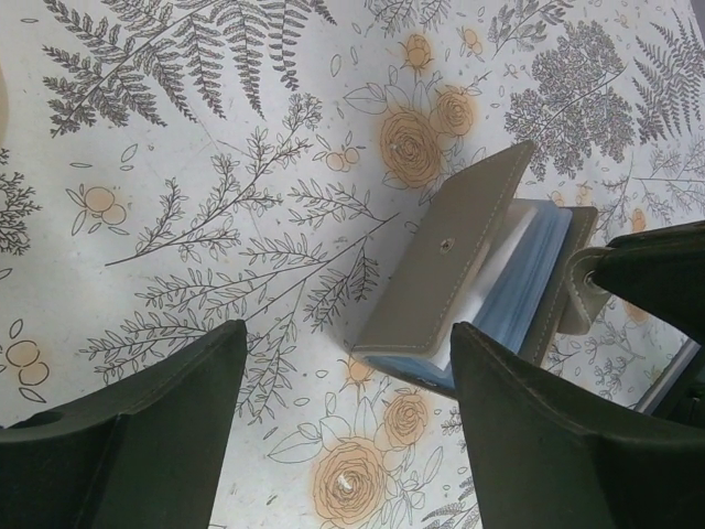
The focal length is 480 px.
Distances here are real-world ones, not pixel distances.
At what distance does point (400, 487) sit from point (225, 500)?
88mm

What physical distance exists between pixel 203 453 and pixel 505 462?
0.067 m

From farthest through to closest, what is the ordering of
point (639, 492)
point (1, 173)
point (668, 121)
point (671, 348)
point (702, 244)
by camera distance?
point (668, 121) → point (671, 348) → point (1, 173) → point (702, 244) → point (639, 492)

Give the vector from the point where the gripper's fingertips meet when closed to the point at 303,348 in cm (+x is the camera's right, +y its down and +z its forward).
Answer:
(-2.1, 1.8, 6.7)

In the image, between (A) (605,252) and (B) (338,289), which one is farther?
(B) (338,289)

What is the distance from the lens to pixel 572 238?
200mm

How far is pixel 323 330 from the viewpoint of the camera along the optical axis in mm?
221

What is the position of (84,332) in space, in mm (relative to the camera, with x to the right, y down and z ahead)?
(-99, 25, 174)

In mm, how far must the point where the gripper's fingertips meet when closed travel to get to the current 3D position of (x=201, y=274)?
79

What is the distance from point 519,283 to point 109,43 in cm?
18.9

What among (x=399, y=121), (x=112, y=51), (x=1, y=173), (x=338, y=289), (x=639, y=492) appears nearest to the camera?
(x=639, y=492)

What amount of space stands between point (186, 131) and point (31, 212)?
0.215 feet

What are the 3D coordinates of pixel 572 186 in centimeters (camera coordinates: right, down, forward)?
(15.0, -5.3, 32.2)

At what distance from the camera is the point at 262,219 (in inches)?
8.31

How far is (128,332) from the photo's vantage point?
0.181 metres

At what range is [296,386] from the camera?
213mm

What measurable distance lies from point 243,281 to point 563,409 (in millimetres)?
152

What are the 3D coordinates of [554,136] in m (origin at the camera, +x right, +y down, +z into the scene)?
(0.136, -0.086, 0.316)

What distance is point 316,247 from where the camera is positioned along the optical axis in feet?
0.732

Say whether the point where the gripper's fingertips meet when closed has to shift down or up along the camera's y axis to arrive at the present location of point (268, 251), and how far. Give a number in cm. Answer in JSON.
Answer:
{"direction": "up", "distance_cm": 2.6}

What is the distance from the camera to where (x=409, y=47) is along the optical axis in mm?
261

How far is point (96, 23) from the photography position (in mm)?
185

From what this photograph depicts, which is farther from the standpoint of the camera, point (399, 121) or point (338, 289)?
point (399, 121)

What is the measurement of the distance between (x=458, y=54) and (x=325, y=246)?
148mm

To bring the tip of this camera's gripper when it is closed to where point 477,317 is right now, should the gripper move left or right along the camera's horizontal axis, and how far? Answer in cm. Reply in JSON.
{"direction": "right", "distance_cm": 5.0}

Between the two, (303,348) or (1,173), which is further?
(303,348)

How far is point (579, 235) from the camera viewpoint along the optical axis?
0.199 metres
